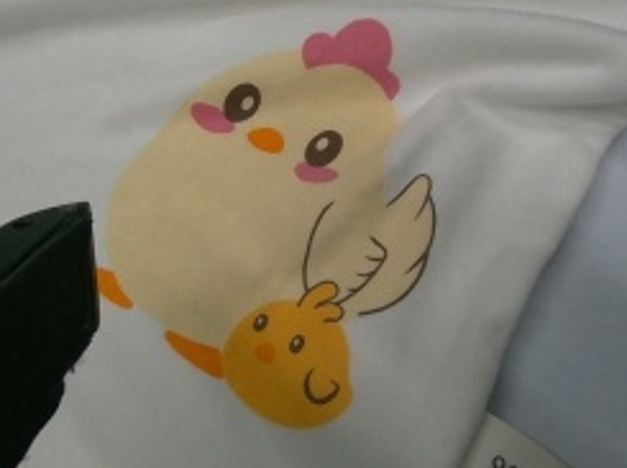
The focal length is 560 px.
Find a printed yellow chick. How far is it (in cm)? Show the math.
Position in the image: (262, 218)
Endpoints: (114, 266), (382, 158)
Apparent span = sqrt((382 - 114)^2 + (266 - 158)^2) = 289 px
Real span: about 8.1 cm
Depth = focal length * real span / apparent span = 560 * 8.1 / 289 = 15.7 cm
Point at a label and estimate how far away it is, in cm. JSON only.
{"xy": [520, 461], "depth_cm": 11.4}
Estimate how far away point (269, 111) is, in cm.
17.7
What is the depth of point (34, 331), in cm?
7.1
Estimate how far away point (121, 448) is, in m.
0.126
